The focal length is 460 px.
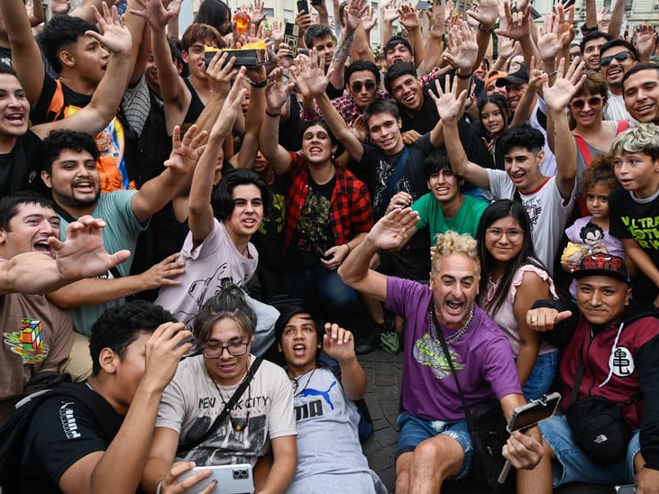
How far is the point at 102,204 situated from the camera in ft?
11.3

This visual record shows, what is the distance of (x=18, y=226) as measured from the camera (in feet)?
8.71

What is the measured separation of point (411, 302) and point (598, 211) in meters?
1.72

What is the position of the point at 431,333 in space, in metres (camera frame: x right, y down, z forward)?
(0.75, 0.63, 3.32)

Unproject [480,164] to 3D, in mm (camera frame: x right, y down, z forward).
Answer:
(1639, -891, 4848)

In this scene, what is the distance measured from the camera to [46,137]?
133 inches

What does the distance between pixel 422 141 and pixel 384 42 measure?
4188 millimetres

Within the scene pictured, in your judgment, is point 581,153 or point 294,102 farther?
point 294,102

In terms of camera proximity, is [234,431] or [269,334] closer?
[234,431]

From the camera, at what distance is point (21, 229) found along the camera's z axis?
2.65m

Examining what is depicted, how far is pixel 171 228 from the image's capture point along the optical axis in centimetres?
399

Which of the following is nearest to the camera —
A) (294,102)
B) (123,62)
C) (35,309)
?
(35,309)

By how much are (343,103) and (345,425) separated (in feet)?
13.7

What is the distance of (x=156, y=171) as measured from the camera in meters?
4.48

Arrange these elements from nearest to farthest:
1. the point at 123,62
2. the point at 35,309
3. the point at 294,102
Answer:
1. the point at 35,309
2. the point at 123,62
3. the point at 294,102

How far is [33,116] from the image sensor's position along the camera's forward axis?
371 centimetres

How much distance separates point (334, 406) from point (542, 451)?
4.51 ft

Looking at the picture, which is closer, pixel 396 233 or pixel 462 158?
pixel 396 233

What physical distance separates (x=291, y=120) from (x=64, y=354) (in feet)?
11.6

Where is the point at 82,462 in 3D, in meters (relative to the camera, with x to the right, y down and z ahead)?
(-1.05, 0.93, 2.08)

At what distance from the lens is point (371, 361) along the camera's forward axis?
5028 mm

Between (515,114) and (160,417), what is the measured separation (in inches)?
170

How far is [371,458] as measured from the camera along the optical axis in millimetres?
3666
